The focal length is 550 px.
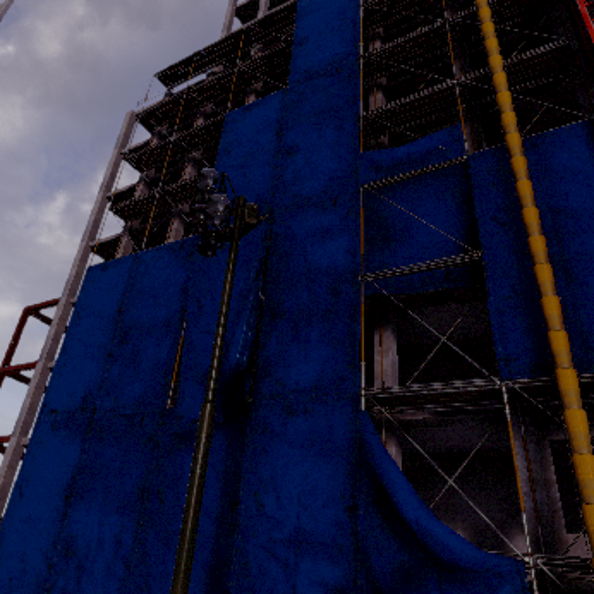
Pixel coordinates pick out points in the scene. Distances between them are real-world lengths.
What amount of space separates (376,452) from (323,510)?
230 centimetres

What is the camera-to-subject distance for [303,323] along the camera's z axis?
20.0 meters

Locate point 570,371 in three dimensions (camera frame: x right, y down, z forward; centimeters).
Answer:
(645, 159, 1451)

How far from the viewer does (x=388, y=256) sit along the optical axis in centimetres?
1993

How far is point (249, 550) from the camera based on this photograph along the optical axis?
688 inches

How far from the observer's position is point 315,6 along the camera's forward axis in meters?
29.1

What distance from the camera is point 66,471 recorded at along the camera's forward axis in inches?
899

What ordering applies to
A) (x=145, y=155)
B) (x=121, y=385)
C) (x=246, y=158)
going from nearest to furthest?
(x=121, y=385)
(x=246, y=158)
(x=145, y=155)

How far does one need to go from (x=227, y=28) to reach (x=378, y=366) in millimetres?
38250

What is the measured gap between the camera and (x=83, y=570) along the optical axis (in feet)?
66.4

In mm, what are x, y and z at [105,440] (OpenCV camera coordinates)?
(-7700, 5516, 22465)

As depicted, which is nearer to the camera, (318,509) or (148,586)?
(318,509)

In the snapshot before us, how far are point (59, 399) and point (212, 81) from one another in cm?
1982

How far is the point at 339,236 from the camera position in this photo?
20852 mm

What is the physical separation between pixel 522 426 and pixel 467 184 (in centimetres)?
788

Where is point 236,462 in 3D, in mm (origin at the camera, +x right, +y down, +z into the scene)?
(-2087, 5176, 18962)

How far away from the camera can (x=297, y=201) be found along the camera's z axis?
22.8 metres

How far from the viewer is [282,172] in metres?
24.1

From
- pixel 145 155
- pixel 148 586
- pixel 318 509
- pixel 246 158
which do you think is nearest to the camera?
pixel 318 509

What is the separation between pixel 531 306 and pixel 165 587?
1376 cm

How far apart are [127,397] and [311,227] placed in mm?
10204

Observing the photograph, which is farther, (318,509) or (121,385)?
(121,385)

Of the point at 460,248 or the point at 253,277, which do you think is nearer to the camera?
the point at 460,248
